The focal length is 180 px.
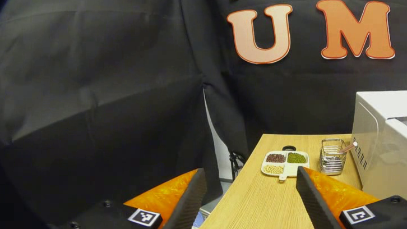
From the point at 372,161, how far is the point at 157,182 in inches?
31.44

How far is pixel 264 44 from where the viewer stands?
75.9 centimetres

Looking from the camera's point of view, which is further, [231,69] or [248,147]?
[248,147]

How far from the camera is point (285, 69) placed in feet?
2.470

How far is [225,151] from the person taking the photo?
47.37 inches

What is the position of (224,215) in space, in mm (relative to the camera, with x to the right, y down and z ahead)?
(35, 303, 403)

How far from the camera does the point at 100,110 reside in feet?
1.793

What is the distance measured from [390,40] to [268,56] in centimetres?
62.1

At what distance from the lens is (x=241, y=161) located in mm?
1181

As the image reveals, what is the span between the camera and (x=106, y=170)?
0.551 m

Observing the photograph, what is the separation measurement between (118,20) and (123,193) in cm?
76.7

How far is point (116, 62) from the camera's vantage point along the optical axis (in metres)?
0.605

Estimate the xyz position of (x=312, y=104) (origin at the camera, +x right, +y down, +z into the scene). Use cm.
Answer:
(51.4, -4.4, 74.0)

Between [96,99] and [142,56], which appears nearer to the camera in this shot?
[96,99]

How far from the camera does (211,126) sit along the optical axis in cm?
113.9

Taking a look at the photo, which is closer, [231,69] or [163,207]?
[163,207]

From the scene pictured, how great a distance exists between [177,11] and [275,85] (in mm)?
746
